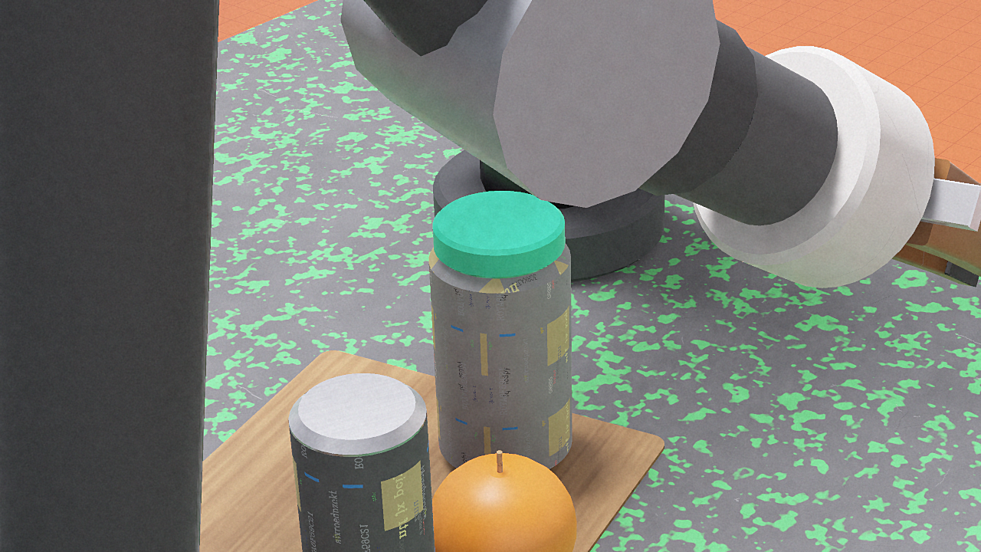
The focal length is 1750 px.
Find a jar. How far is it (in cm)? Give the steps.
Pixel: (502, 328)
Endpoints: (432, 331), (571, 329)
Span in pixels = √((571 − 432)² + (331 − 329)²) = 139 px
Actual span ≈ 6.5 cm
Depth = focal length × actual span ÷ span in pixels = 1750 × 6.5 ÷ 139 = 81.8 cm
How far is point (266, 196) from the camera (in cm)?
112.0
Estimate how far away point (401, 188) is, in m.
1.124
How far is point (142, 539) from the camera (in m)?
0.455
